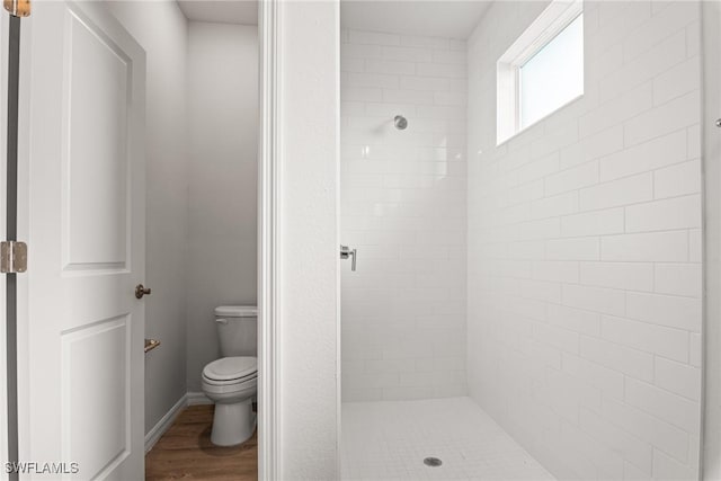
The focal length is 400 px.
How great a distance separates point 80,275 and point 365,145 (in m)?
1.97

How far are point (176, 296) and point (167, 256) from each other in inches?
12.1

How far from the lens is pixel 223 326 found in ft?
8.59

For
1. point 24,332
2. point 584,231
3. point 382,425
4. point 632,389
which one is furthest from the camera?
point 382,425

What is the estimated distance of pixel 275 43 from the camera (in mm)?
1165

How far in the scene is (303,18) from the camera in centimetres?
118

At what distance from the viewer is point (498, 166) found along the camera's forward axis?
250 cm

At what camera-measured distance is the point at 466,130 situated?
9.75 ft

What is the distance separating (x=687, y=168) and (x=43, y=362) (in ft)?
6.64

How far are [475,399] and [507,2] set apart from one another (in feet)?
8.39

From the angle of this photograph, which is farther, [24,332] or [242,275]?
[242,275]

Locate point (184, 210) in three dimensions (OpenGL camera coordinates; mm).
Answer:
(-1203, 208, -2746)

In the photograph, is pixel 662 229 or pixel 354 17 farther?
pixel 354 17

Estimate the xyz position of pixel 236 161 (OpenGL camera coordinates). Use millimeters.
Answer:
(-889, 563, -2875)

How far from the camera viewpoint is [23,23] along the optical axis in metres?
1.15

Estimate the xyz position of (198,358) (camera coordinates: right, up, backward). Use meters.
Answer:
(-1.12, -0.82, -2.80)

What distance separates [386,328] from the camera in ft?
9.47

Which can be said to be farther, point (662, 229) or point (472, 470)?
point (472, 470)

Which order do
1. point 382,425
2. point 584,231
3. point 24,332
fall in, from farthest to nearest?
1. point 382,425
2. point 584,231
3. point 24,332

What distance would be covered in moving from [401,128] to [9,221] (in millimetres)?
2257

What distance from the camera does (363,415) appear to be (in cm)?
265

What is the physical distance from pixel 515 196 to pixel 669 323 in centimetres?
113

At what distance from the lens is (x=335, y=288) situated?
1189mm
